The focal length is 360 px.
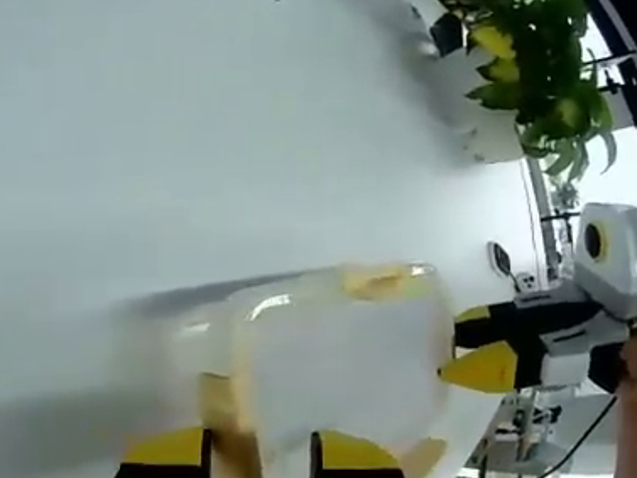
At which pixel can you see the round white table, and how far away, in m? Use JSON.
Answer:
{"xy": [34, 135], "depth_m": 0.124}

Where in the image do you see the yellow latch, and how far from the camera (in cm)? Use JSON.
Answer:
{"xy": [232, 433], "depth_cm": 10.3}

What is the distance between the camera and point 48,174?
128 millimetres

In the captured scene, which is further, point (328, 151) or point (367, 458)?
point (328, 151)

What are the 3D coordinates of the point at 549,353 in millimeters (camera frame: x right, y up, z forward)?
(143, -64, 175)

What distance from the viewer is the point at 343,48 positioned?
1.124 ft

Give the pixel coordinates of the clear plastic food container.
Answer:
[328, 379]

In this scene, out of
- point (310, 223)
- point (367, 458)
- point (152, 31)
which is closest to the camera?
point (367, 458)

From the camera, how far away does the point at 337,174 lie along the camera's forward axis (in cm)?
28.3

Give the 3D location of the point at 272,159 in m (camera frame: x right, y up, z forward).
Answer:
(-0.030, 0.053, 0.234)

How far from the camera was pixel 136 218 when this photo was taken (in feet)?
0.519

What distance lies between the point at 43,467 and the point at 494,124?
2.086 ft

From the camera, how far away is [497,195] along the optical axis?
715mm

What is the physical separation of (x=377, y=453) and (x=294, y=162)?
19.8cm

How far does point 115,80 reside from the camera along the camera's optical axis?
0.159m

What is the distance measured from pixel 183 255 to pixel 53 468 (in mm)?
128

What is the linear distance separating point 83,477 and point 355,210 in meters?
0.263

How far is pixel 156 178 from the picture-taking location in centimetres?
17.0

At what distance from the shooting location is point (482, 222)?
0.575m

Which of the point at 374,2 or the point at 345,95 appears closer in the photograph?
the point at 345,95
